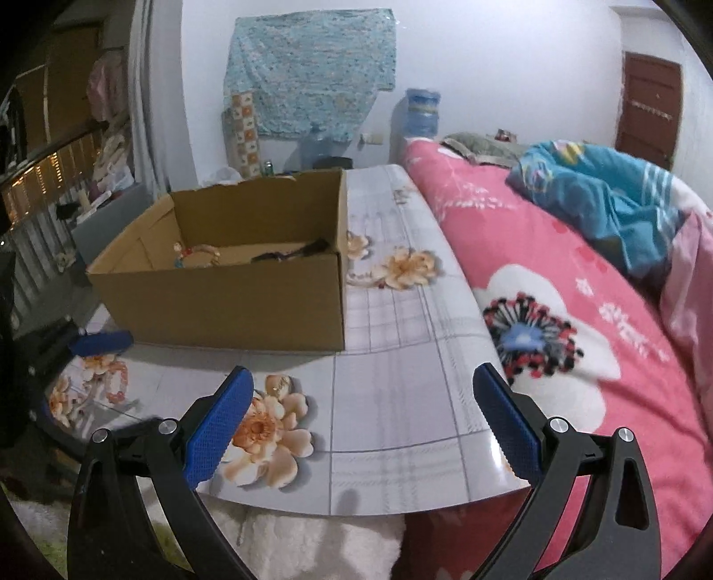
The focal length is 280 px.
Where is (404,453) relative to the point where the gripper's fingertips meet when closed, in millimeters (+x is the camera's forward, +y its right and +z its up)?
(52, 29, -84)

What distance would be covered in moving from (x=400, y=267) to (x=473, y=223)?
0.526 feet

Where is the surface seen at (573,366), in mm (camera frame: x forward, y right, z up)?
(199, 200, -69)

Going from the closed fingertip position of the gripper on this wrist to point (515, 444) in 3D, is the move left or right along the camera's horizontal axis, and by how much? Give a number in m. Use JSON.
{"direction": "right", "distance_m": 0.045}

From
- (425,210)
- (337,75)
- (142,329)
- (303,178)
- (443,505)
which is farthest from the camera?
(337,75)

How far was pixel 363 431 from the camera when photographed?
20.2 centimetres

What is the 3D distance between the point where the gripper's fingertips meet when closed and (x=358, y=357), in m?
0.13

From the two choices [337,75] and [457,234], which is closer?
[457,234]

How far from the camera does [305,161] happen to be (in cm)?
192.8

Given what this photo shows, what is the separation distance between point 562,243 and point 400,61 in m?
1.93

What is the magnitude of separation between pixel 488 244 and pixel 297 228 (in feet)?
0.93

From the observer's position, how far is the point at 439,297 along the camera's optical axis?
0.973 feet

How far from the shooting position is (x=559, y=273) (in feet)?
1.03

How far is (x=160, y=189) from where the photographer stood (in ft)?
4.75

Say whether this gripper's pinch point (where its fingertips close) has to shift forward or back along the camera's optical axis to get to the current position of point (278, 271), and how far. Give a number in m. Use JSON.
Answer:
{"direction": "forward", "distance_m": 0.066}

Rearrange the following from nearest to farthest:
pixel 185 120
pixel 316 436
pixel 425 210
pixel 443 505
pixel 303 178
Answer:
pixel 443 505 < pixel 316 436 < pixel 303 178 < pixel 425 210 < pixel 185 120

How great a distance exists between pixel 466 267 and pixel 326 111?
1.99m

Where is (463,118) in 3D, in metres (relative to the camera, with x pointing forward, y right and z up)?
(1.717, 0.770, 1.360)

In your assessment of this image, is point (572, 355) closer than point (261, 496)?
No

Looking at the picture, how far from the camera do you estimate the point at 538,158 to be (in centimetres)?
54.2

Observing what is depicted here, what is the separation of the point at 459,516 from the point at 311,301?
0.685 ft

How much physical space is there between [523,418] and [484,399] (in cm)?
2.7

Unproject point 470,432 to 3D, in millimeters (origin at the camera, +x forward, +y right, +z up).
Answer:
(179, 81, -106)

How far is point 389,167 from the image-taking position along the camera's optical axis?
707 millimetres

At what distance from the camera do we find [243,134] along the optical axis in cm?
165.1

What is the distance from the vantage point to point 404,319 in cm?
28.6

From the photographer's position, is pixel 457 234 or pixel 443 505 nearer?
pixel 443 505
